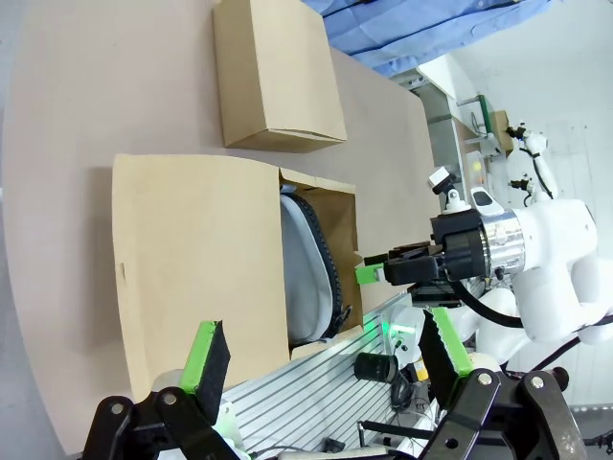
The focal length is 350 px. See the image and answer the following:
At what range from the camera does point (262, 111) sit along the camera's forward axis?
0.407m

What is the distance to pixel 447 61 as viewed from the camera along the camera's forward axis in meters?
1.745

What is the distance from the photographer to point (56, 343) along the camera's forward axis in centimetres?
27.6

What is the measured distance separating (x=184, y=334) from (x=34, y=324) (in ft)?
0.524

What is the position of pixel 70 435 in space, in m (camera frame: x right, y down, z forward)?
(-0.252, 0.214, 0.264)

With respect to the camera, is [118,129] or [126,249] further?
[118,129]

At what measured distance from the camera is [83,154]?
0.316 meters

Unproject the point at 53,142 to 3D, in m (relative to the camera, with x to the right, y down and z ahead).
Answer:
(-0.267, -0.098, 0.288)

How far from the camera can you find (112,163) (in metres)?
0.342

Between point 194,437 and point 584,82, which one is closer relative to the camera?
point 194,437

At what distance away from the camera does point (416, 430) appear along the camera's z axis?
65.6cm

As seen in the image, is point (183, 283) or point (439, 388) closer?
point (439, 388)

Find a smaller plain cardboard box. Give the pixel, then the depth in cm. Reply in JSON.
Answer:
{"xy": [272, 77], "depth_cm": 41.9}

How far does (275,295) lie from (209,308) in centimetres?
9.1

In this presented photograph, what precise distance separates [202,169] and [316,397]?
0.655m

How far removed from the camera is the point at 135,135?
366 millimetres

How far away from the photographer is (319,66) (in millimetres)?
498

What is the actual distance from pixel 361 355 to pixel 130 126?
824 millimetres
